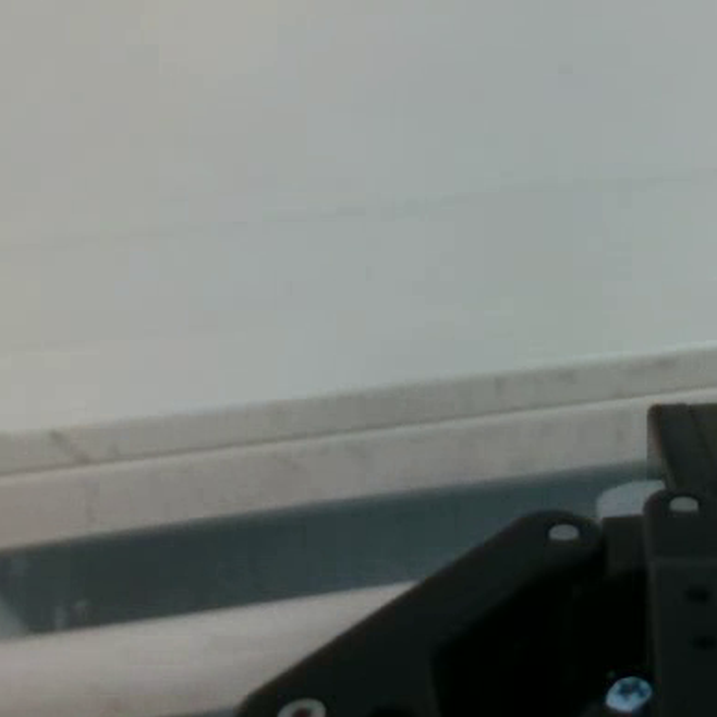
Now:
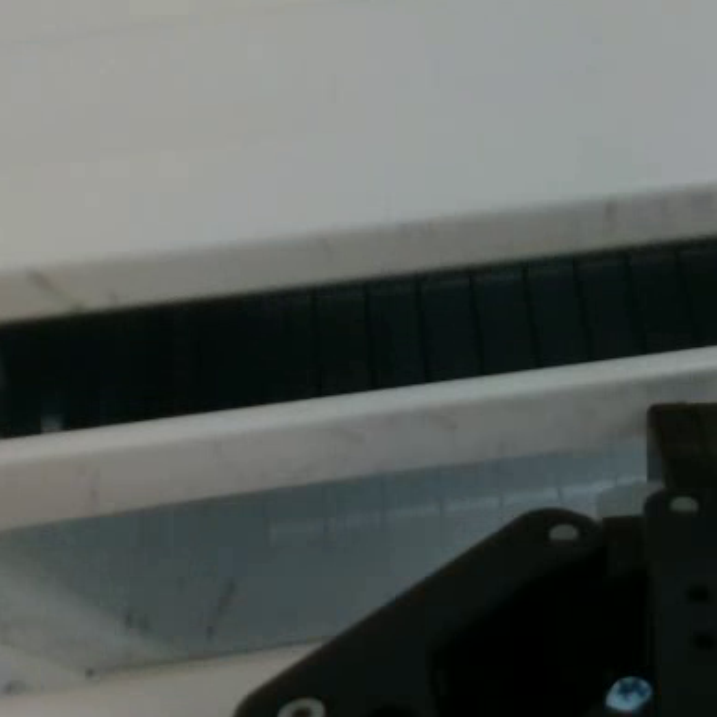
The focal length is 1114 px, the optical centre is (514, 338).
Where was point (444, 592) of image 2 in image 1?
on the gripper
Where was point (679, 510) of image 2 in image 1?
on the gripper
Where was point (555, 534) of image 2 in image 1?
on the gripper
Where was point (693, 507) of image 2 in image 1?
on the gripper
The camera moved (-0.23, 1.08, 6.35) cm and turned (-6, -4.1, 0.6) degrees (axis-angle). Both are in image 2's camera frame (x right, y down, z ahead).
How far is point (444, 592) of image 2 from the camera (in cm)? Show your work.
Match in image 1: it moves with the camera, so can't triangulate
Depth ~ 12.9 cm
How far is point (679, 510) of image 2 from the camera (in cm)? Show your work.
Match in image 1: it moves with the camera, so can't triangulate
Depth ~ 14.6 cm
